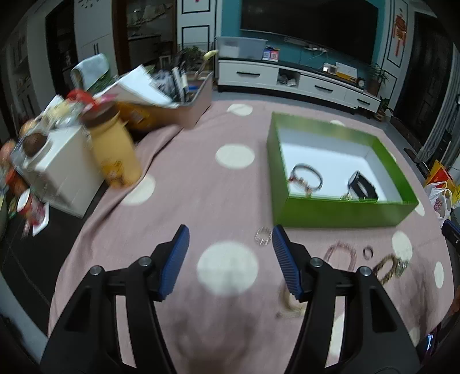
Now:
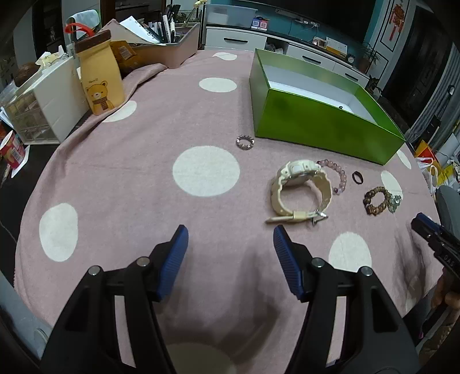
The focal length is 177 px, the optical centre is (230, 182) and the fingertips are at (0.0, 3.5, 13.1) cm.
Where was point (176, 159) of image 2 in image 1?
[200, 258]
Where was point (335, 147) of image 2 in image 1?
[349, 226]
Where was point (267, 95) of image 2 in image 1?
[287, 199]
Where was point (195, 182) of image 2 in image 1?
[218, 281]
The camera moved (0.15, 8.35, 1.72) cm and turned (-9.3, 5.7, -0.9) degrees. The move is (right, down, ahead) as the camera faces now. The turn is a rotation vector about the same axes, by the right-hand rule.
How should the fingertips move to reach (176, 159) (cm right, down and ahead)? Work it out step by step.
Match in image 1: (200, 258)
Lens distortion: too large to triangulate
Estimated depth ~ 19.0 cm
Right of the camera = (x - centre x) * depth / focal length = (176 - 230) * 19.0 / 177 = -5.8 cm
Down from the camera = (y - centre y) * depth / focal length = (159 - 182) * 19.0 / 177 = -2.5 cm
Offset = (right, down, depth) - fingertips = (-5.8, -2.5, 19.0) - (0.0, 3.5, 13.1) = (-5.8, -6.0, 5.9) cm
Between the fingers? no
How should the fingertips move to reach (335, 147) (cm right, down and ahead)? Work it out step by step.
Match in image 1: (349, 226)
Lens distortion: too large to triangulate
Estimated depth ~ 22.8 cm
Right of the camera ~ 15.8 cm
Down from the camera ~ -5.2 cm
Offset = (right, down, depth) - fingertips = (15.8, -5.2, 22.8) - (0.0, 3.5, 13.1) = (15.8, -8.7, 9.7) cm
Between the fingers? no
